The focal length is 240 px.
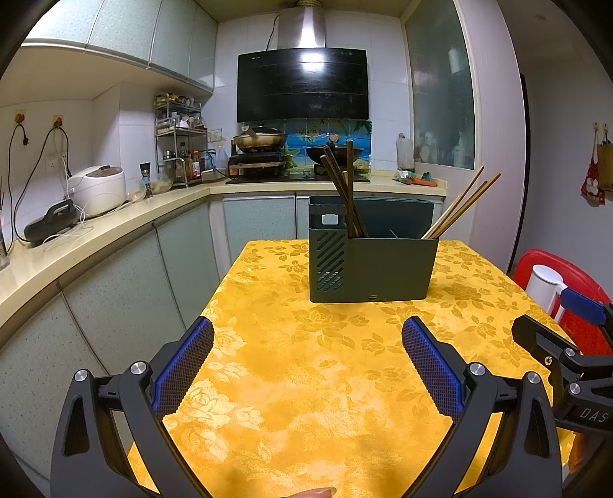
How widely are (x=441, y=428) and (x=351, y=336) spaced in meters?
0.178

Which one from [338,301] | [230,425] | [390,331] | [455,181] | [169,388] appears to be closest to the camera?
[169,388]

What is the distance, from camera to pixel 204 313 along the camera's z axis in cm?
35.5

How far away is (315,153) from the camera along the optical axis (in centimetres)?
119.3

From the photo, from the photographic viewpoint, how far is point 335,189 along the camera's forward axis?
1060 millimetres

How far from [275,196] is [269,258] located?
60.6 centimetres

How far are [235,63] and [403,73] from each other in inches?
47.58

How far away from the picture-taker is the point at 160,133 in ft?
3.414

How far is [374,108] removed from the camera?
53.17 inches

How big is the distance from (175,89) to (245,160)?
72.1 cm

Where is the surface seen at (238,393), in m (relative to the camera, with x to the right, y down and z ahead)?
(-0.075, 0.154, 0.222)

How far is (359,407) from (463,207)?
1.017 feet

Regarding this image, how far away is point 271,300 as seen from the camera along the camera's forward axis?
396mm

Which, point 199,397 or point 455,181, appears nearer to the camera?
point 199,397

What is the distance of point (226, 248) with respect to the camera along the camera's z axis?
1.215m

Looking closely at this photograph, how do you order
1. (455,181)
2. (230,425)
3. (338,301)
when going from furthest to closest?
(455,181), (338,301), (230,425)

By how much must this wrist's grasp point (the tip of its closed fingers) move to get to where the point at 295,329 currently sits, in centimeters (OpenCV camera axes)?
(-1.5, 7.3, 19.8)

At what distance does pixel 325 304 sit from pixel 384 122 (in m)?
1.499

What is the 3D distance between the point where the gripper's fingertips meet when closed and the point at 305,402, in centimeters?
14.7

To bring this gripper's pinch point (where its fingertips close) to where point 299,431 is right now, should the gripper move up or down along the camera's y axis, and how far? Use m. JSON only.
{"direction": "down", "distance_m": 0.136}

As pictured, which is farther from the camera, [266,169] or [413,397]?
[266,169]

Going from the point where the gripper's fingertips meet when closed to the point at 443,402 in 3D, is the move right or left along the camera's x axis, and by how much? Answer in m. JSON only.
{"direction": "right", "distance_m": 0.047}

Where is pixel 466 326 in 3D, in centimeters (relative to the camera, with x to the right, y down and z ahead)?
(25.4, 11.4, 29.8)

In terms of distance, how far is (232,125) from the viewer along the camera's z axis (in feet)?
4.727

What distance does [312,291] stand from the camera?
38.2 cm

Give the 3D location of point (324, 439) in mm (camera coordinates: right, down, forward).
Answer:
(17, 174, 172)

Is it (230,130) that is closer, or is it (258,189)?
(258,189)
